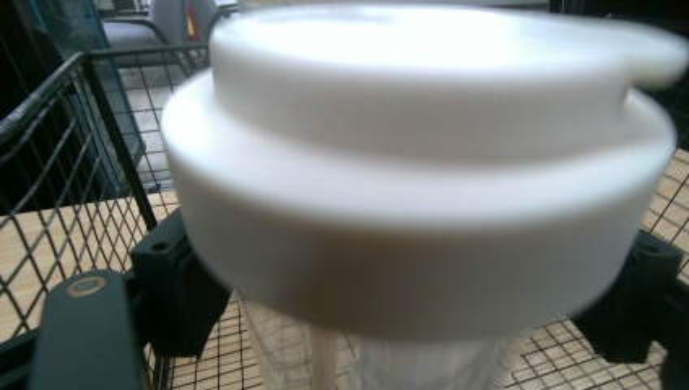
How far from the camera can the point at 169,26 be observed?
2.673 meters

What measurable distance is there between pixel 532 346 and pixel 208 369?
19.5 cm

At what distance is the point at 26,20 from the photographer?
0.924m

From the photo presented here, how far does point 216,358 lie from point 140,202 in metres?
0.109

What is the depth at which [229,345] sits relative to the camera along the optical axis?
218 millimetres

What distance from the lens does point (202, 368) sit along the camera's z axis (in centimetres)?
20.6

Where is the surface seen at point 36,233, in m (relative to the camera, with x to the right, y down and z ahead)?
(-0.276, 0.034, 0.313)

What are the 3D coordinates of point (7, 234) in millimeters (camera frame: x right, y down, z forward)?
(-299, 35, 311)

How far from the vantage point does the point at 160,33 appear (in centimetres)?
259.7

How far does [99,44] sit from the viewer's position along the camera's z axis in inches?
53.76

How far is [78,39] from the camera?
3.942 ft

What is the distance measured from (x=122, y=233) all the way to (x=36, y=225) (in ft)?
0.286

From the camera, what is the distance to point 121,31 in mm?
2484

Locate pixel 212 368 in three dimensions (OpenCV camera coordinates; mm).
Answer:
(-78, 102, 206)

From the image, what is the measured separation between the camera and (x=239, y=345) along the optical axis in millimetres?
218
